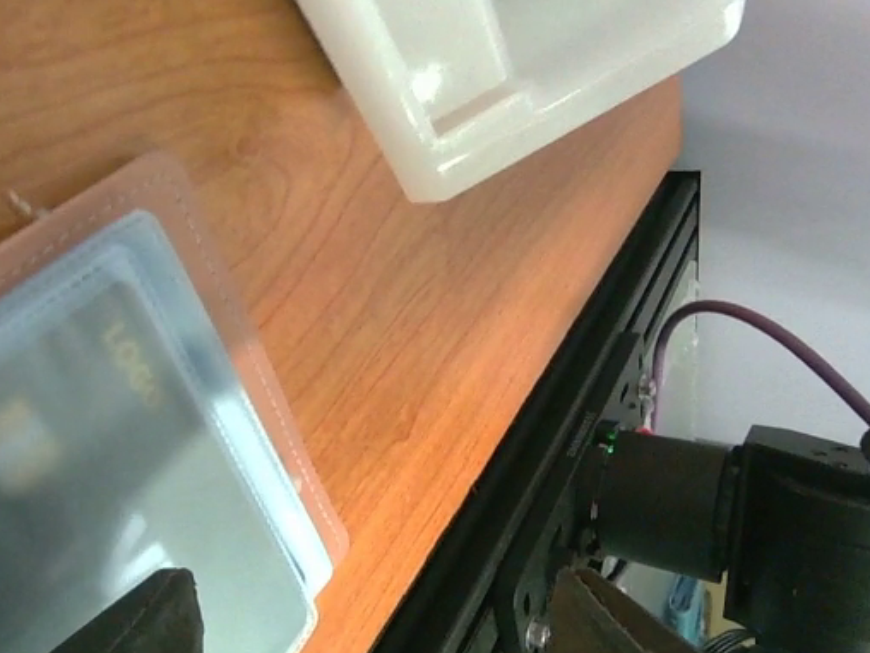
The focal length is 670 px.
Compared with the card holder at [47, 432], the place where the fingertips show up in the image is lower.
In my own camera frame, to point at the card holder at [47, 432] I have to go up.
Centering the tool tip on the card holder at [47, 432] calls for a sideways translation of 2 in left.
